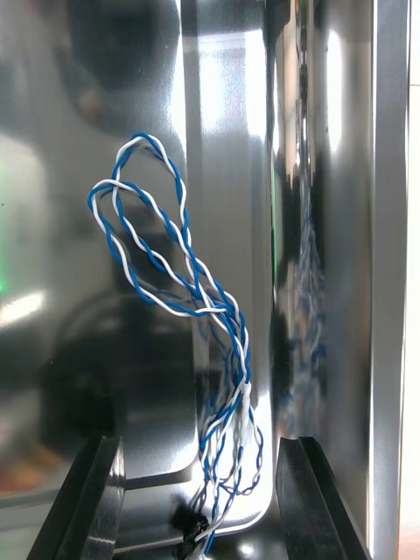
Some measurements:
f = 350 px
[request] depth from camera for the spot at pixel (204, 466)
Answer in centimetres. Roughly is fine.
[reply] About 12 cm
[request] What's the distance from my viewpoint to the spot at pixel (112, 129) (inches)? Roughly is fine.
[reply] About 4 in
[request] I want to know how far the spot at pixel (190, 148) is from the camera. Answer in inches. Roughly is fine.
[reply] About 4 in
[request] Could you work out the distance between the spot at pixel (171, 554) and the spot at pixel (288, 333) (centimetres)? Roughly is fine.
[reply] About 9 cm
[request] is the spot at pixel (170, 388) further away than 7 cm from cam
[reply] Yes
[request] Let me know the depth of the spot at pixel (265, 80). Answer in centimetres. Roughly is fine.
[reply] About 11 cm
